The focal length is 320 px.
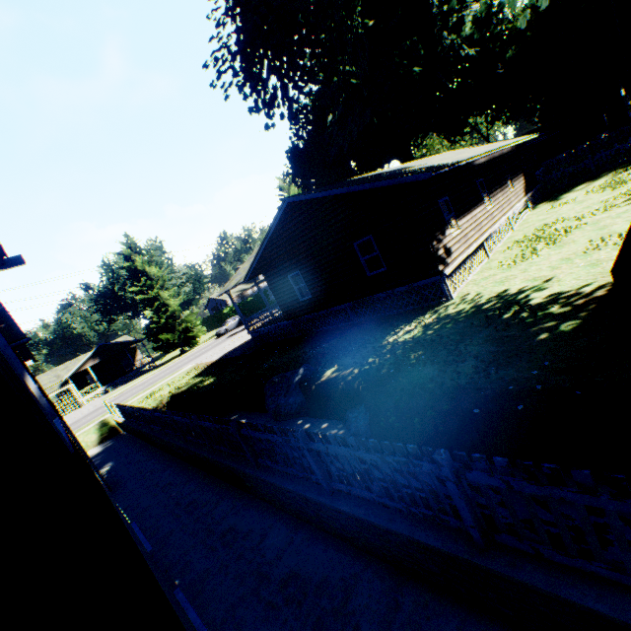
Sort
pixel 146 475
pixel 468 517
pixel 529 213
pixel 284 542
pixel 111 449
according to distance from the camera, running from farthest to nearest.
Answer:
1. pixel 529 213
2. pixel 111 449
3. pixel 146 475
4. pixel 284 542
5. pixel 468 517

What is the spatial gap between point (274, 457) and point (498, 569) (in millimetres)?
4216

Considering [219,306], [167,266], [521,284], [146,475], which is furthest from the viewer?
[219,306]

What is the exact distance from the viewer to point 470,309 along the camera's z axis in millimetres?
10297

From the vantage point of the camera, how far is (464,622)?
12.5 ft

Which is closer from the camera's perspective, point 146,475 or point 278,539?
point 278,539

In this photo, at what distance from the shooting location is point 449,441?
6.23 metres

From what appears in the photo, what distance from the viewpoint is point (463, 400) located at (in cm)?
610

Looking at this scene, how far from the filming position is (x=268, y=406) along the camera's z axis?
11.5 m

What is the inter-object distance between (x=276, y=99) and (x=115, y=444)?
69.4 ft

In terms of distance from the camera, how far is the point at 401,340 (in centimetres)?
1056

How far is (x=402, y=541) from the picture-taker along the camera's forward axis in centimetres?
430

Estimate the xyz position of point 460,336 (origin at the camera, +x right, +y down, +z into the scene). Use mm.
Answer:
(4030, 587, 8742)

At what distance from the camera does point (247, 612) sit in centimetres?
523

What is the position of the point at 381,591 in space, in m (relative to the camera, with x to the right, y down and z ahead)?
(0.95, 4.00, 4.58)

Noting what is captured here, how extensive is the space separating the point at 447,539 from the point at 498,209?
59.4 feet

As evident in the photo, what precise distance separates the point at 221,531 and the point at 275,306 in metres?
42.3

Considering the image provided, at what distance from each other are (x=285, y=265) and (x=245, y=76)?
8950mm

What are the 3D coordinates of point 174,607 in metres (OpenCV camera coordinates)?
(-0.70, 1.44, 1.55)

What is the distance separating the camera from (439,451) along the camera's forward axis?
131 inches

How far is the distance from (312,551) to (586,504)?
483 cm

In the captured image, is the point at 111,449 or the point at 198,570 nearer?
the point at 198,570

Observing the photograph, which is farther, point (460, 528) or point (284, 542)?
point (284, 542)
